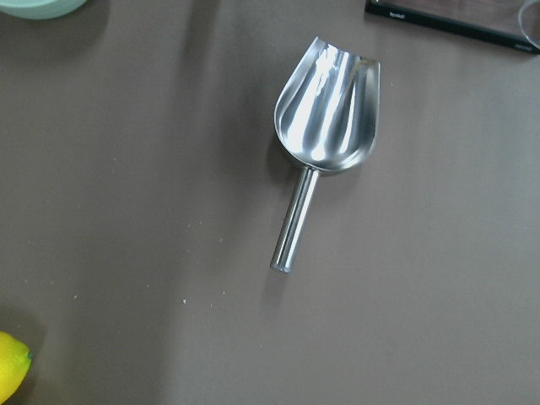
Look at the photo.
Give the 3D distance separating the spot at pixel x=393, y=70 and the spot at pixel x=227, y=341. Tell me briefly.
It comes to 324 mm.
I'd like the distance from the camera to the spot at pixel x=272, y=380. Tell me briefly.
Around 367 mm.
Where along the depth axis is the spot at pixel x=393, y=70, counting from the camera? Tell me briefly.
I'd say 414 mm.
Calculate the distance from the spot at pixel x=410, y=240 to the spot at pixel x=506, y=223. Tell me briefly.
I get 109 mm.
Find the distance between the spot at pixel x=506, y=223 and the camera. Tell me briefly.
It's 411 mm away.
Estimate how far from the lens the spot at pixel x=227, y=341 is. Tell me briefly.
Around 366 mm.
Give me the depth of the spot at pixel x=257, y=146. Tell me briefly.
Roughly 389 mm from the viewpoint.
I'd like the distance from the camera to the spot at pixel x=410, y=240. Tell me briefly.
It's about 397 mm away.
